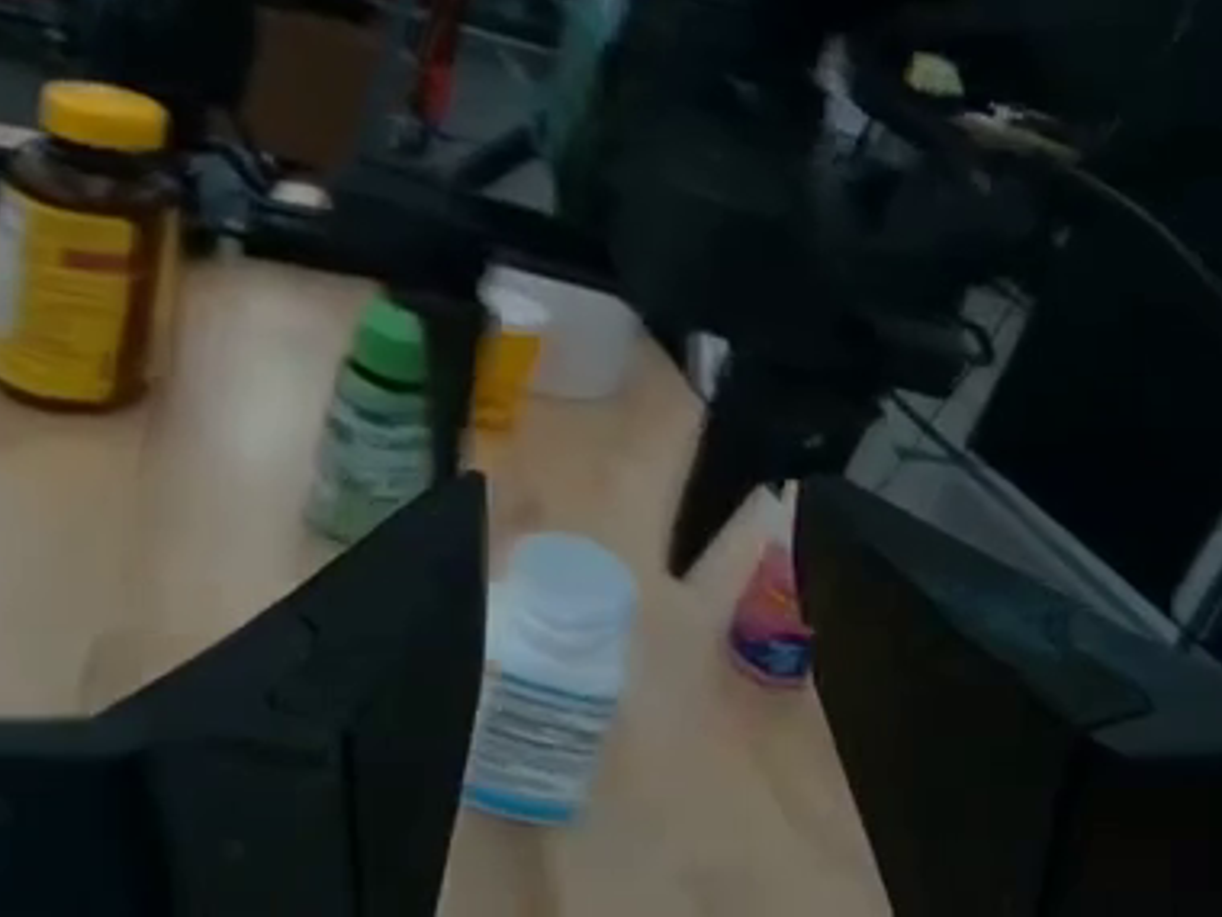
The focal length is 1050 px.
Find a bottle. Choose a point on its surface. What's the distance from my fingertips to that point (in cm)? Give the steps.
Where the fingertips would meet: pixel (657, 529), depth ≈ 11.0 cm
Bottle: pixel (564, 600), depth ≈ 30.9 cm
Ahead = object depth − fingertip depth = 30.9 − 11.0 = 19.9 cm
Right of the fingertips ≈ -0.9 cm
Down from the fingertips ≈ 5.6 cm
Total distance = √(ahead² + right² + down²) = √(19.9² + (-0.9)² + 5.6²) = 20.7 cm
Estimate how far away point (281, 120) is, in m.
2.63
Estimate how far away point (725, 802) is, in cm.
37.3
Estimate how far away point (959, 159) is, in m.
0.23
